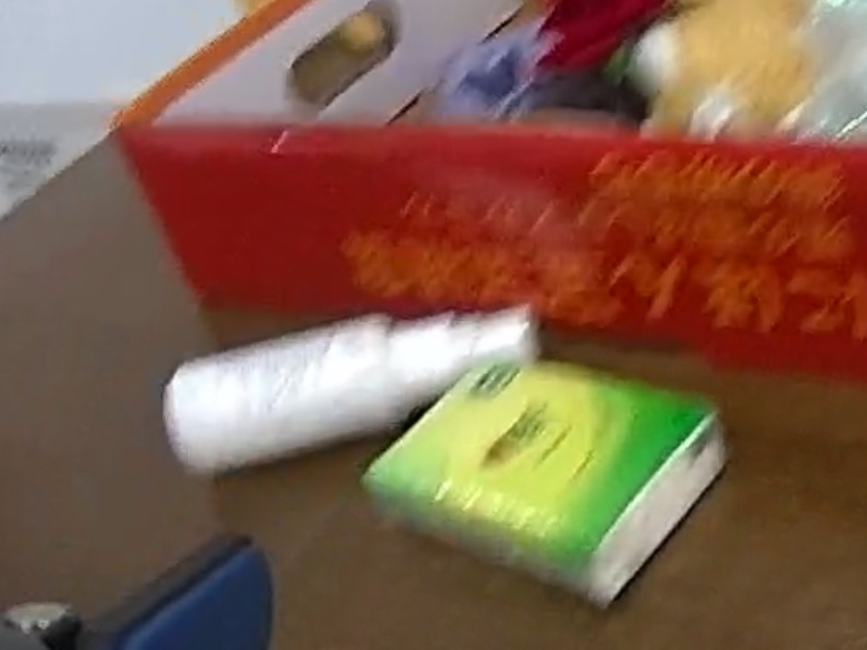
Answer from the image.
Operator: Reading the objects left to right like words in a sentence, does the green tissue pack @ (551,472) come after or before the white bottle @ (336,385)?
Robot: after
Operator: Should someone behind the camera, looking the same way, grab the box @ (765,258) with their right or left hand to avoid reaching across their body?
Robot: right
Operator: To help someone find the green tissue pack @ (551,472), should I tell them to look right of the white bottle @ (336,385) in the image?
Robot: yes
